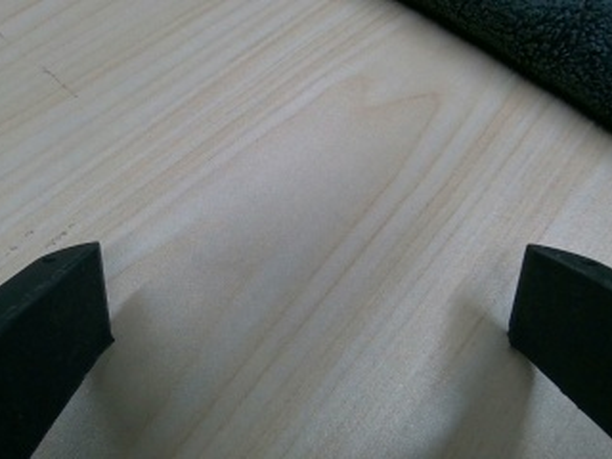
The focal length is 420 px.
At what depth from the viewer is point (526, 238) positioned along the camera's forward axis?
115 mm

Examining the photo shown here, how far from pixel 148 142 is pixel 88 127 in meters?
0.02

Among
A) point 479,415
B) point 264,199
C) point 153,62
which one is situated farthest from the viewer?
point 153,62

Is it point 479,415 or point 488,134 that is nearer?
point 479,415

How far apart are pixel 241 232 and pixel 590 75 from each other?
11.4 cm

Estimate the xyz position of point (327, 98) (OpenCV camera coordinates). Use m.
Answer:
(0.007, -0.041, 0.132)

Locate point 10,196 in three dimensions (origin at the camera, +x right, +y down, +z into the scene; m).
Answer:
(-0.082, -0.009, 0.108)

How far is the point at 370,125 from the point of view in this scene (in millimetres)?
128

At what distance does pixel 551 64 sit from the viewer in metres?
0.14

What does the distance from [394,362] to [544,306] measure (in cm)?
3.3

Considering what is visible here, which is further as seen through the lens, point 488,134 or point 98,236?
point 488,134

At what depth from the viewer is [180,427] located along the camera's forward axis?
87 mm

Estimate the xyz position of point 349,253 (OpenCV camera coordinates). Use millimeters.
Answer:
(11, 6, 109)

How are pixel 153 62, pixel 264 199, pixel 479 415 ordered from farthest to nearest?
1. pixel 153 62
2. pixel 264 199
3. pixel 479 415

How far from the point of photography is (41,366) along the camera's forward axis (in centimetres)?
6.1

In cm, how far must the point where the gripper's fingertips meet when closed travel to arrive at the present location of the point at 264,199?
1.9

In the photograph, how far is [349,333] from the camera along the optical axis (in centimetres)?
9.9

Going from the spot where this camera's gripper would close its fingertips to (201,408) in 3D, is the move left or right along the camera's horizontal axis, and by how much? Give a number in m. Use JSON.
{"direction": "left", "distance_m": 0.023}

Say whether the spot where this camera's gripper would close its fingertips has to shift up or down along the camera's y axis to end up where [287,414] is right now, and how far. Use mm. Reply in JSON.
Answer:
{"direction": "down", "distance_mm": 33}

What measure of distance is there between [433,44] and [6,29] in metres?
0.15

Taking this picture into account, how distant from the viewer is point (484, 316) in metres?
0.10

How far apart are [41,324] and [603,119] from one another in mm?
158

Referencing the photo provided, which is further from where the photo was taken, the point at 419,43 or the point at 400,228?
the point at 419,43

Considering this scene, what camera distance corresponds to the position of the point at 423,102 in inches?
5.28

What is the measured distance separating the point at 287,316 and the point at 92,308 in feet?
0.14

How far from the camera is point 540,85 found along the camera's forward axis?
141mm

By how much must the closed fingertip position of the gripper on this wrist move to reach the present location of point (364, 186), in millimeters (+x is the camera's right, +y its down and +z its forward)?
(16, -20, 4)
